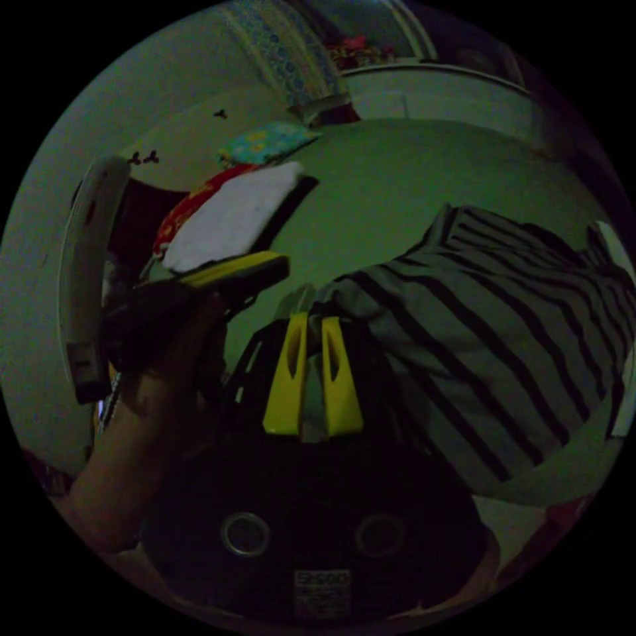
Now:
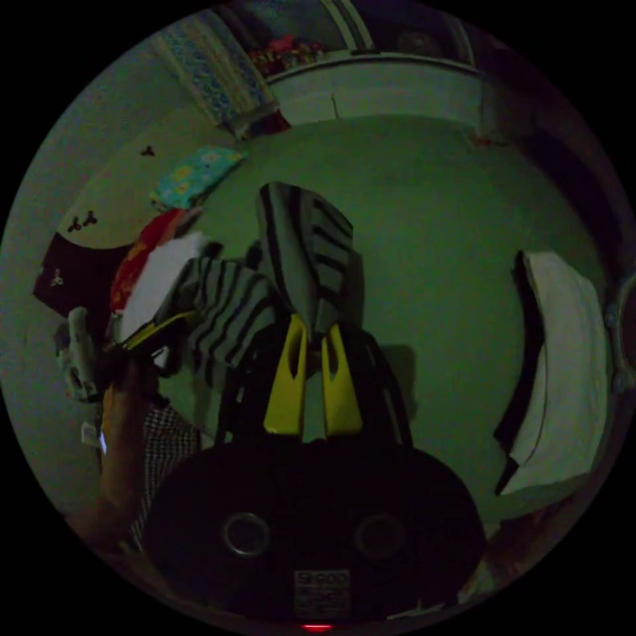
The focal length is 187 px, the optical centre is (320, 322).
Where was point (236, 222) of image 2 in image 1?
[331, 168]
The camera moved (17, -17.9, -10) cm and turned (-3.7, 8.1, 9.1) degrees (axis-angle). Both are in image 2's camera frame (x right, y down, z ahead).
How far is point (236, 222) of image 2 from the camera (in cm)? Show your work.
In image 1: (331, 168)
Lens distortion: too large to triangulate
Depth ≈ 53.7 cm
